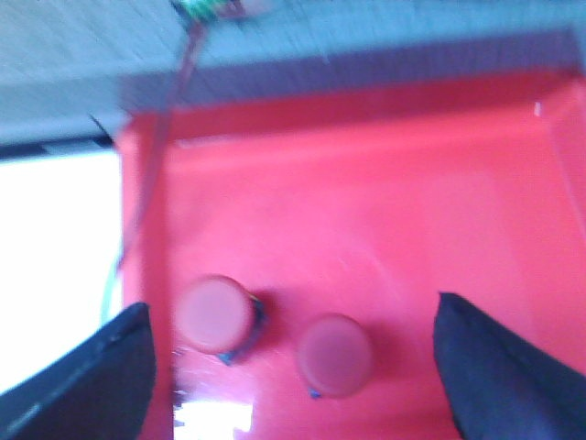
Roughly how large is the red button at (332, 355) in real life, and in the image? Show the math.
Real span ≈ 3.5 cm
Endpoints: (298, 355), (373, 355)
Span in the image = 373 - 298 = 75 px
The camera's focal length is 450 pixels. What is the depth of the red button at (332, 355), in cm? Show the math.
Distance = focal length * real span / span in the image = 450 * 3.5 / 75 = 21.0 cm
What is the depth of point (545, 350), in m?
0.285
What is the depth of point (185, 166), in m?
0.330
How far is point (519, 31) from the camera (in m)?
0.255
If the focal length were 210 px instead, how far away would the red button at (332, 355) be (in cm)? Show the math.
Distance = focal length * real span / span in the image = 210 * 3.5 / 75 = 9.8 cm
